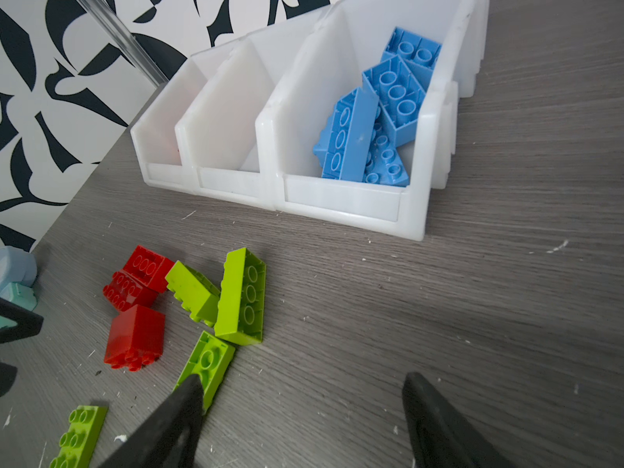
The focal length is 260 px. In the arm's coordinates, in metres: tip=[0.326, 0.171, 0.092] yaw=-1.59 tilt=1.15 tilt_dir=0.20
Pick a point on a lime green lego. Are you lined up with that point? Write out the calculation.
Lime green lego: at (78, 442)
Going straight down, the gripper lands at: (364, 406)
Offset right in the picture ≈ -0.243 m
Offset up in the picture ≈ -0.014 m
Picture right, in the arm's axes = (cos(yaw), sin(yaw)) = (cos(-1.59), sin(-1.59)) = (-0.019, -1.000)
Picture up, in the arm's axes = (-sin(yaw), cos(yaw)) = (1.000, -0.019)
Move = offset right · picture right + offset up · picture up = -0.243 · (-0.019, -1.000) + (-0.014) · (1.000, -0.019) = (-0.009, 0.243) m
New position = tip + move = (0.326, 0.171) + (-0.009, 0.243) = (0.317, 0.414) m
Distance to move = √((-0.009)² + 0.243²) = 0.243 m
Lined up (within 0.02 m)? 0.243 ≥ 0.02, so no
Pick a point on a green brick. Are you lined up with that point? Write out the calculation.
Green brick: at (213, 353)
Going straight down, the gripper lands at: (364, 406)
Offset right in the picture ≈ -0.108 m
Offset up in the picture ≈ 0.037 m
Picture right, in the arm's axes = (cos(yaw), sin(yaw)) = (cos(-1.59), sin(-1.59)) = (-0.019, -1.000)
Picture up, in the arm's axes = (-sin(yaw), cos(yaw)) = (1.000, -0.019)
Move = offset right · picture right + offset up · picture up = -0.108 · (-0.019, -1.000) + 0.037 · (1.000, -0.019) = (0.039, 0.107) m
New position = tip + move = (0.326, 0.171) + (0.039, 0.107) = (0.365, 0.278) m
Distance to move = √(0.039² + 0.107²) = 0.114 m
Lined up (within 0.02 m)? 0.114 ≥ 0.02, so no
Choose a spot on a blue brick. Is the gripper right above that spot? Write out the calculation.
Blue brick: at (411, 46)
Going straight down, the gripper lands at: (364, 406)
Offset right in the picture ≈ 0.091 m
Offset up in the picture ≈ 0.233 m
Picture right, in the arm's axes = (cos(yaw), sin(yaw)) = (cos(-1.59), sin(-1.59)) = (-0.019, -1.000)
Picture up, in the arm's axes = (-sin(yaw), cos(yaw)) = (1.000, -0.019)
Move = offset right · picture right + offset up · picture up = 0.091 · (-0.019, -1.000) + 0.233 · (1.000, -0.019) = (0.231, -0.095) m
New position = tip + move = (0.326, 0.171) + (0.231, -0.095) = (0.557, 0.076) m
Distance to move = √(0.231² + (-0.095)²) = 0.250 m
Lined up (within 0.02 m)? 0.250 ≥ 0.02, so no
